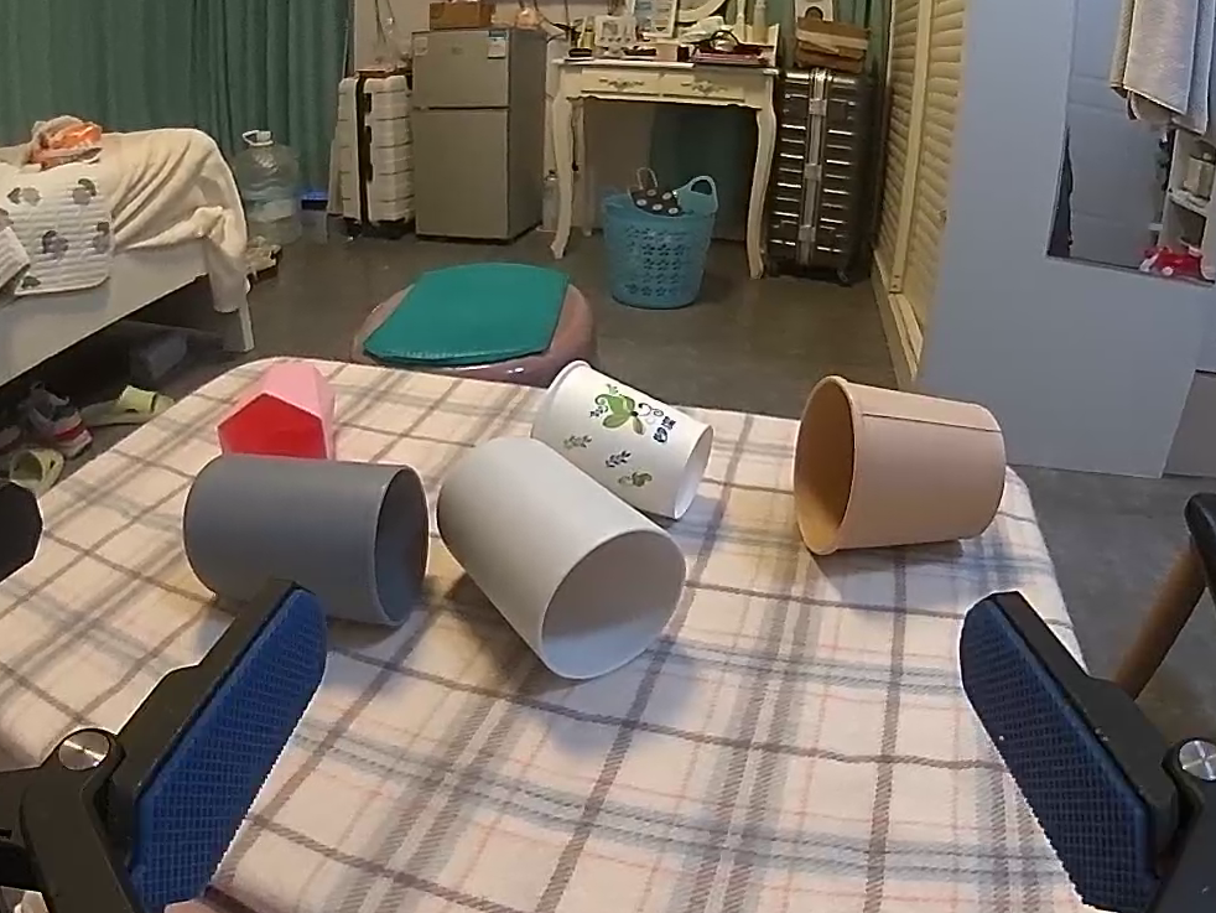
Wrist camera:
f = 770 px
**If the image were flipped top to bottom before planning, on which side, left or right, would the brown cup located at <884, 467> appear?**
right

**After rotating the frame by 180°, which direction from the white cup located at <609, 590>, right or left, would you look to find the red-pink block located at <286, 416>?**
right

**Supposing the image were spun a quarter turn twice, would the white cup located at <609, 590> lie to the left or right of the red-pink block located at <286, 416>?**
left

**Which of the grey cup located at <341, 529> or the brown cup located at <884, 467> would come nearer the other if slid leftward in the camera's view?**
the brown cup

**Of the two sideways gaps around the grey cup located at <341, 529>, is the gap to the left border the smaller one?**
yes

